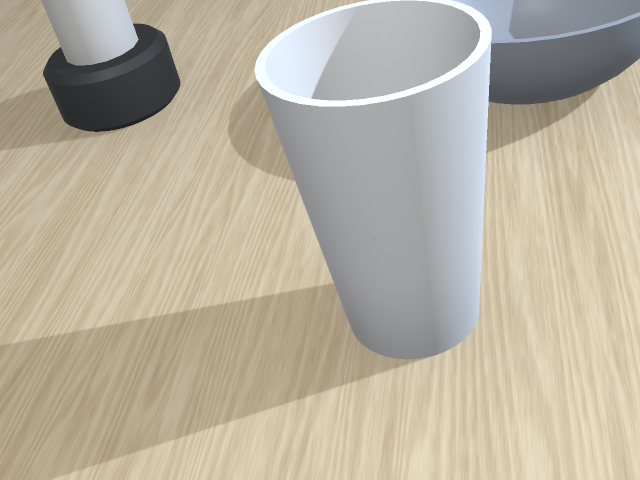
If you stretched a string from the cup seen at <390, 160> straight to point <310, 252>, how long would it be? The Euclidean distance from the cup seen at <390, 160> to point <310, 252> measures 117 millimetres.
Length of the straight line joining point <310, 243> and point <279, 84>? Point <279, 84> lies at a distance from point <310, 243> of about 102 millimetres.
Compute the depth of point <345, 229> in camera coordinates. Point <345, 229> sits 224 millimetres from the camera.
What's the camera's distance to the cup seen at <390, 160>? In this image, the depth of the cup seen at <390, 160> is roughly 202 millimetres.
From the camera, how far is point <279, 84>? Point <279, 84> has a depth from the camera of 229 millimetres.
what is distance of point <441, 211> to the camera From the lens, point <441, 211> is about 218 millimetres away.
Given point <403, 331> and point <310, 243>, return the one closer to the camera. Of point <403, 331> and point <310, 243>, the lower depth value goes to point <403, 331>.
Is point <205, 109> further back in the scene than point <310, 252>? yes
